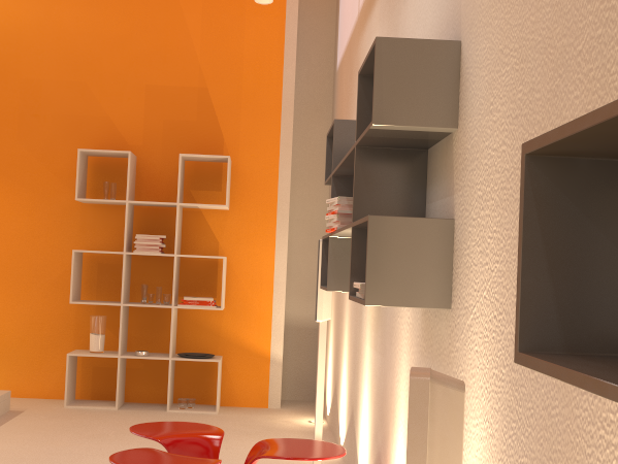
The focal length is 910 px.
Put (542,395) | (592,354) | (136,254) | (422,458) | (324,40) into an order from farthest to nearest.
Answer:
1. (324,40)
2. (136,254)
3. (542,395)
4. (422,458)
5. (592,354)

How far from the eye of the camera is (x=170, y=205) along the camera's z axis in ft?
23.7

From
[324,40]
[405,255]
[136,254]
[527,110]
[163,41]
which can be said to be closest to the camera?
[527,110]

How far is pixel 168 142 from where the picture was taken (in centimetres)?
748

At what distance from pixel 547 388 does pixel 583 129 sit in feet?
3.20

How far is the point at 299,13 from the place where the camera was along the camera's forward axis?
26.5 ft

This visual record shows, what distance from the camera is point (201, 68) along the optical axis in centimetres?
752

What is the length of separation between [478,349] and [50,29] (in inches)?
239

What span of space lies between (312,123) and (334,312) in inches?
81.0

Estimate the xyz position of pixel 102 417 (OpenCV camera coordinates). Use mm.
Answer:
(-1510, 1354, 6646)

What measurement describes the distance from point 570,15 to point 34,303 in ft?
20.8

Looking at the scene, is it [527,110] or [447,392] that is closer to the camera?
[447,392]

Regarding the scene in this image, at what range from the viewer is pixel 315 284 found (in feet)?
26.3

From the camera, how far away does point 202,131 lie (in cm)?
750

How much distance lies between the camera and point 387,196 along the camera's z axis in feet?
10.4

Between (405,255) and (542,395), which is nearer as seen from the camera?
(542,395)

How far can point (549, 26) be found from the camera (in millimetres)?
1862

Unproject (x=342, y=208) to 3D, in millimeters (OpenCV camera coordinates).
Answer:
(137, -97, 3824)

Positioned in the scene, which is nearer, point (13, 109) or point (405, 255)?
point (405, 255)

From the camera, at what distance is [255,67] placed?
24.7ft

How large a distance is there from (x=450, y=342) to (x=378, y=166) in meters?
0.76

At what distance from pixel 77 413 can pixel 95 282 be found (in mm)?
1162

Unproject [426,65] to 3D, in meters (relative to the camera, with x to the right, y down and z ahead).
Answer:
(0.34, -0.49, 2.70)
